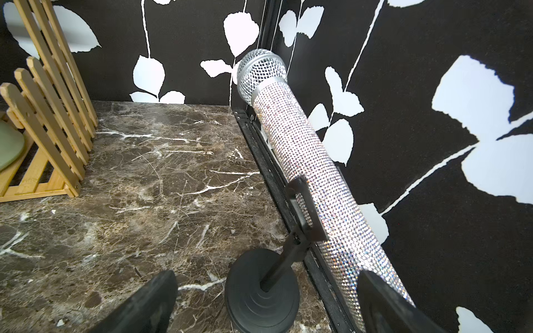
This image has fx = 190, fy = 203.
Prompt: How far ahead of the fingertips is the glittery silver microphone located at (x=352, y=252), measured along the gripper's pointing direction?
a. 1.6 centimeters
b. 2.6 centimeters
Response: b

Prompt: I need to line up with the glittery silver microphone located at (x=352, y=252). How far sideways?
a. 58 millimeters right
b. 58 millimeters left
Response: a

